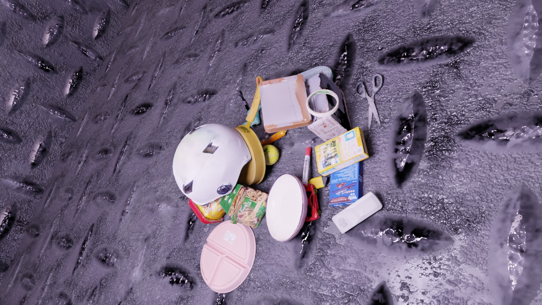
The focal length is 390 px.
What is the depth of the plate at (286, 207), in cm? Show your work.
Endpoints: (289, 174), (284, 241)
Actual size: about 19.0 cm
Size in pixels = sqrt((289 - 284)^2 + (241 - 174)^2) = 67 px
Depth = focal length * actual size / size in pixels = 390 * 19.0 / 67 = 110.6 cm
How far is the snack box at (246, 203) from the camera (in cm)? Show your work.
Endpoints: (220, 198), (265, 212)
Actual size: about 14.4 cm
Size in pixels = sqrt((265 - 220)^2 + (212 - 198)^2) = 47 px
Depth = focal length * actual size / size in pixels = 390 * 14.4 / 47 = 119.5 cm
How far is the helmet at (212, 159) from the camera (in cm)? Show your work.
Endpoints: (208, 123), (208, 203)
Actual size: about 23.9 cm
Size in pixels = 203 - 123 = 80 px
Depth = focal length * actual size / size in pixels = 390 * 23.9 / 80 = 116.5 cm
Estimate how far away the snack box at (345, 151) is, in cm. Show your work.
Endpoints: (316, 162), (365, 141)
Actual size: about 14.3 cm
Size in pixels = sqrt((365 - 316)^2 + (162 - 141)^2) = 53 px
Depth = focal length * actual size / size in pixels = 390 * 14.3 / 53 = 105.2 cm
